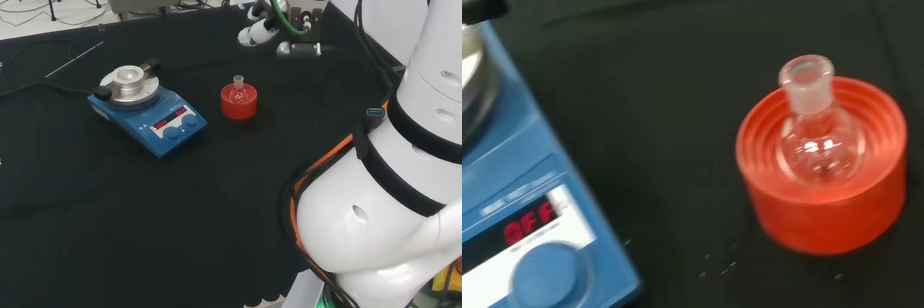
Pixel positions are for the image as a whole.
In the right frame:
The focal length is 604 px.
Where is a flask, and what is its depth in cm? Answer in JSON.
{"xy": [818, 133], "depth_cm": 33.0}
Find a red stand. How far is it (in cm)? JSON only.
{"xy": [823, 202], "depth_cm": 30.9}
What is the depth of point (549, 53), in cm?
51.6
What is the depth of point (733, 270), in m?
0.347
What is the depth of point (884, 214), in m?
0.336
